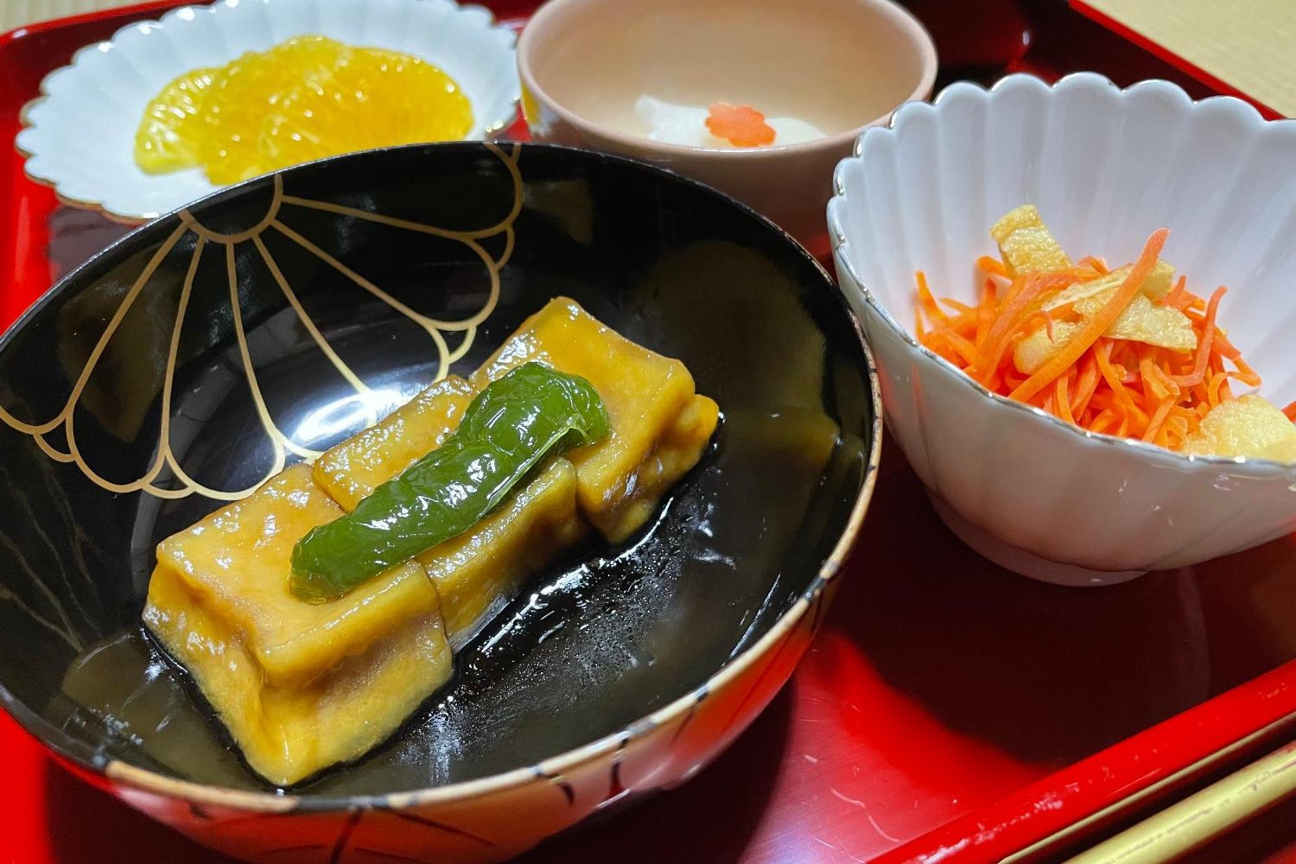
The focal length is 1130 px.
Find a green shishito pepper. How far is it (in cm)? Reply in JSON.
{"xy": [452, 479], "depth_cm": 14.9}
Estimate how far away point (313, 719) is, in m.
0.14
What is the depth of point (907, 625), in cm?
15.6
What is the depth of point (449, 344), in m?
0.19
